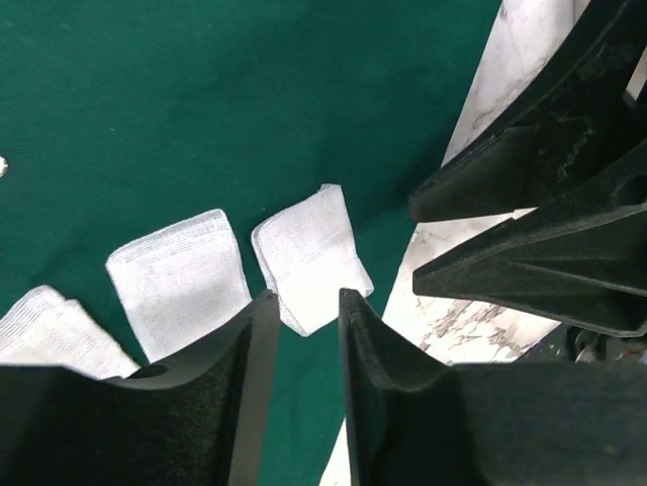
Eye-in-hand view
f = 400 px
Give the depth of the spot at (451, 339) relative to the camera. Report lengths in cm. 26.9 centimeters
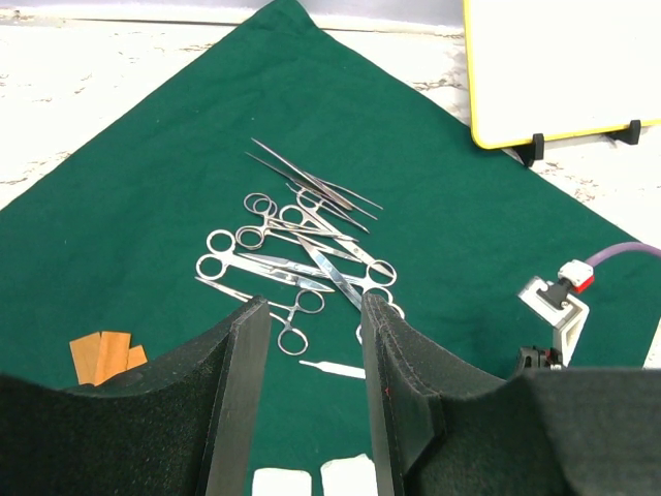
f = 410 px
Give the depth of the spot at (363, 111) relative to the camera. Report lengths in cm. 48.7 centimeters
